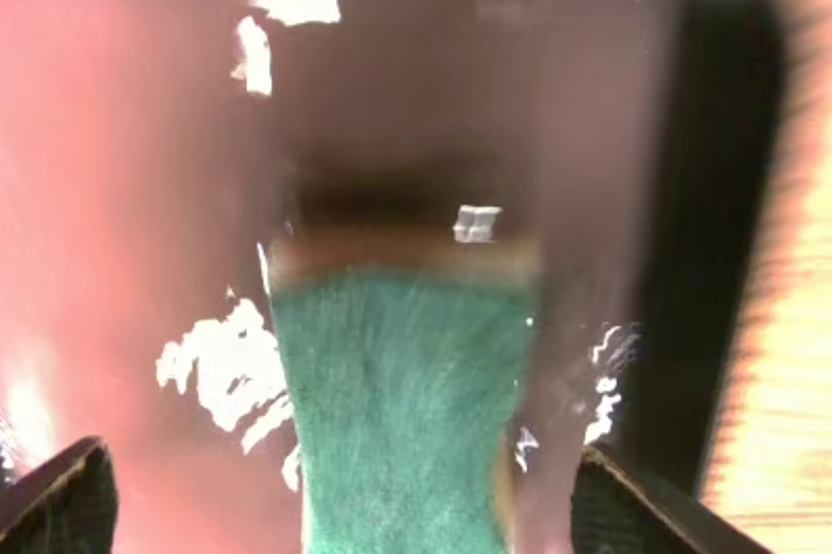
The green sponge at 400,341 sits 60 millimeters from the gripper's fingertips.
